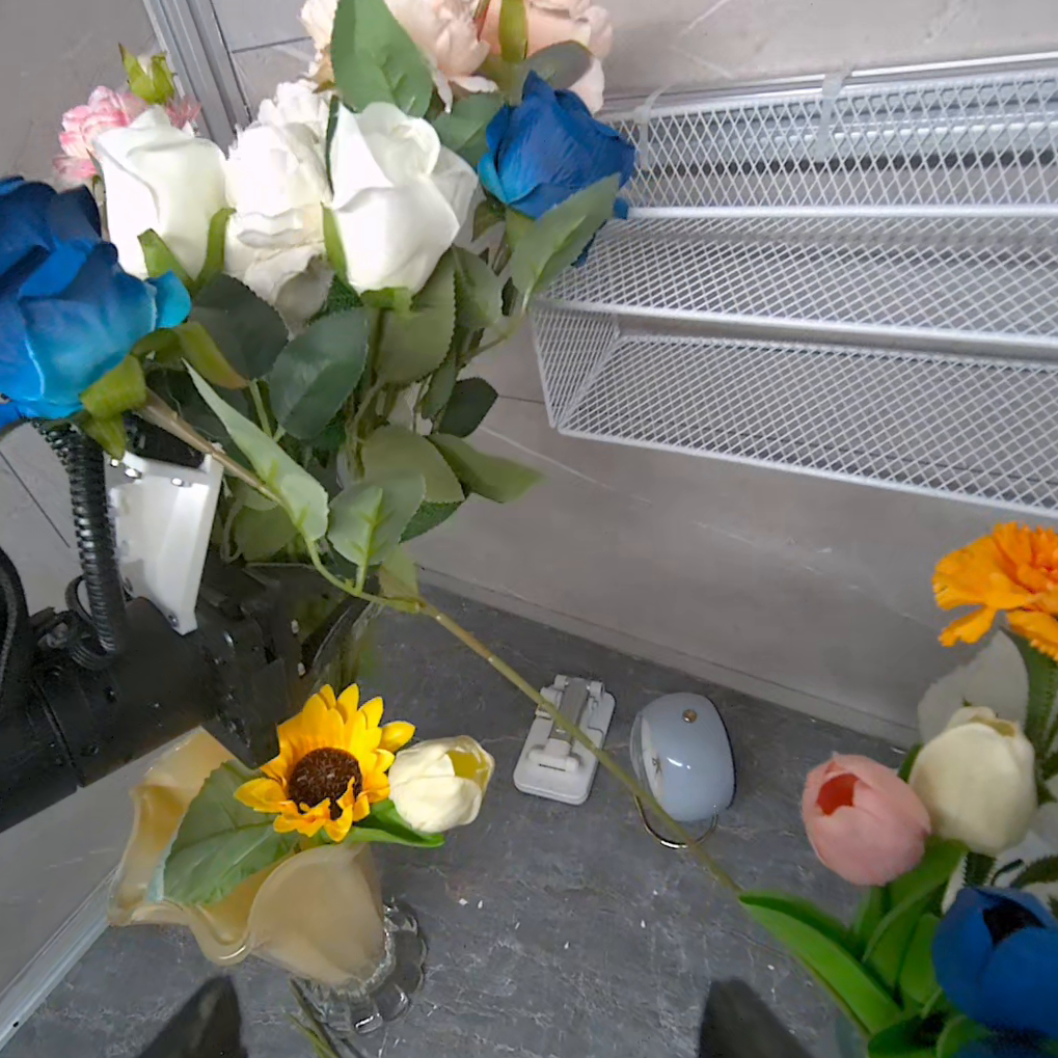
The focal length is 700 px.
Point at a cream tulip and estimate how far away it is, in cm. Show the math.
Pixel: (437, 783)
Edge pixels: (390, 785), (486, 785)
Size in the image = 486 - 390 = 96 px
Real size ~ 3.8 cm
Distance = focal length * real size / size in the image = 700 * 3.8 / 96 = 27.7 cm
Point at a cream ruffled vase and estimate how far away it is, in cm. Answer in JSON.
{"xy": [279, 914], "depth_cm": 33.7}
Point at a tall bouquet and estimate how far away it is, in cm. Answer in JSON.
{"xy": [343, 344], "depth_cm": 21.6}
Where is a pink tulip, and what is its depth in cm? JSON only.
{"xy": [861, 818], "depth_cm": 21.1}
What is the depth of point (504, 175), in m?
0.26
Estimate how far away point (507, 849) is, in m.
0.57
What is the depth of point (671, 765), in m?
0.49
